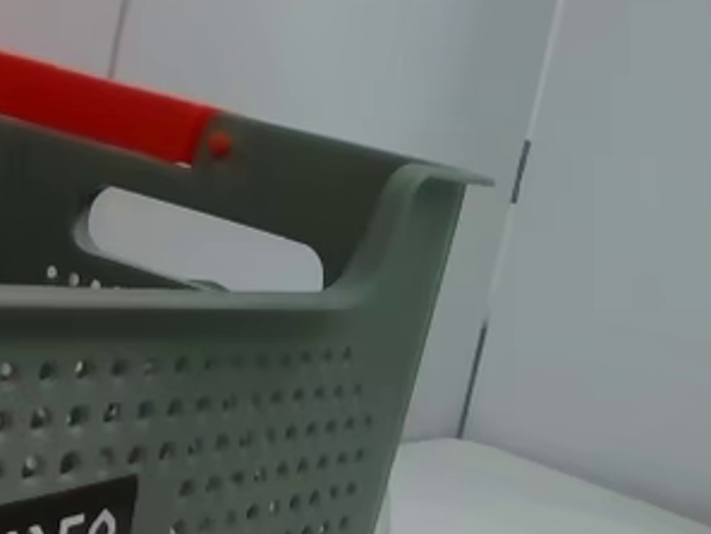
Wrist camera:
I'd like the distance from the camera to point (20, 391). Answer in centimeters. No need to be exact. about 29 cm
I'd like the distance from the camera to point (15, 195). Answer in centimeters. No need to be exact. about 55 cm
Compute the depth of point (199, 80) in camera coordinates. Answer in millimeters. about 686 mm
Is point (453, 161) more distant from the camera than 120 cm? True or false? false
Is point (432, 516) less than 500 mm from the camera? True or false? false
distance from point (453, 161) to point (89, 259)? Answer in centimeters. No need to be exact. about 39 cm
